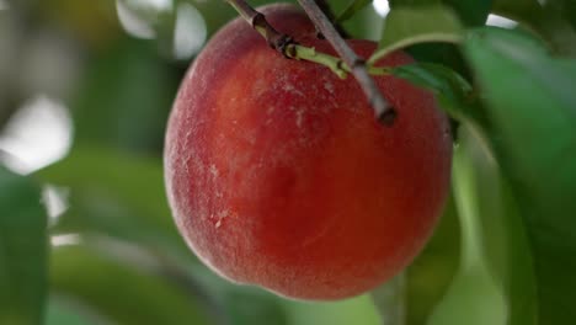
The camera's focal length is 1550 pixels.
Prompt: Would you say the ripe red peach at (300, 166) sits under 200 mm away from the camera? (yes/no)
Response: no

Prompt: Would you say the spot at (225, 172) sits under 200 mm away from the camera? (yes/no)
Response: no

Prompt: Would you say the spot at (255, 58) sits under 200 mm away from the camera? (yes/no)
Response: no

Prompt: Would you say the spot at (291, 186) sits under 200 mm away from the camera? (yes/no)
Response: no

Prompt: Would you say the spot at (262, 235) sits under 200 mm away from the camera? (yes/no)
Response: no

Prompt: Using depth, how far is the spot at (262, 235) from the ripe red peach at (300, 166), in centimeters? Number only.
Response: 2.1

